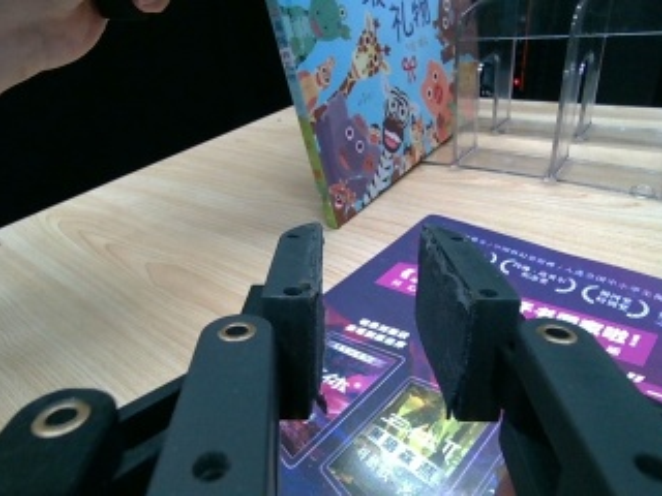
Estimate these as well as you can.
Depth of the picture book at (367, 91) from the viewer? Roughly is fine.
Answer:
Close to 34 cm.
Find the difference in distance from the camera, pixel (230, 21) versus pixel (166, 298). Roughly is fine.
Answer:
That's about 104 cm.
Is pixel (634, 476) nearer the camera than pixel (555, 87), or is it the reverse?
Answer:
Pixel (634, 476) sits closer.
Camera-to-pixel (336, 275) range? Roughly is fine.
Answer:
The camera is 28 cm from pixel (336, 275).
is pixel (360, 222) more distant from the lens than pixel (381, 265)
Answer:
yes
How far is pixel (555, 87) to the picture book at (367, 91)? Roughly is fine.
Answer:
Approximately 184 cm.
